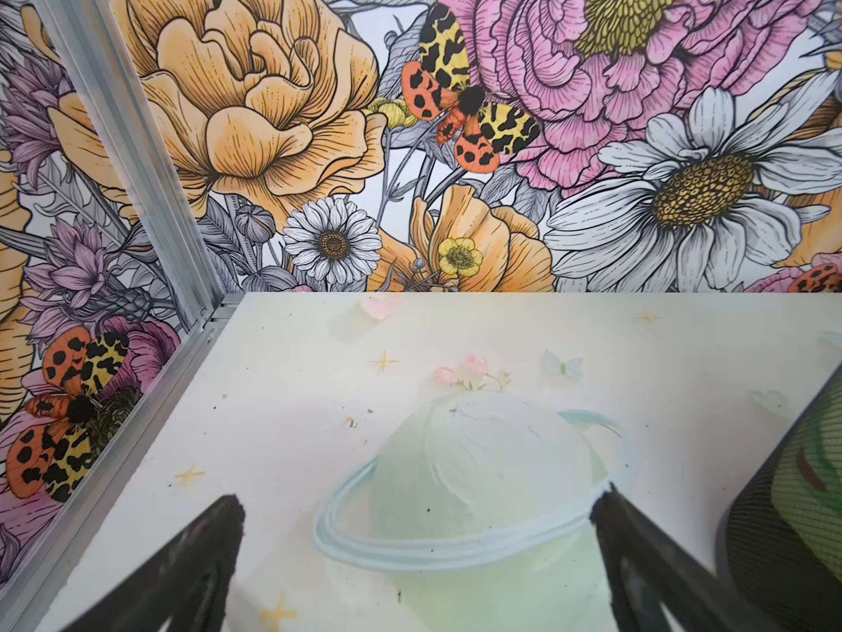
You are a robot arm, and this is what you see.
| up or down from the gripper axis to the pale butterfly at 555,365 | down |
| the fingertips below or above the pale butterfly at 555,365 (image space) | below |
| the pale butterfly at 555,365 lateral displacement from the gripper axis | 142 mm to the right |
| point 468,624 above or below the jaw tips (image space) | below |
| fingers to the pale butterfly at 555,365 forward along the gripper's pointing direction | 262 mm |
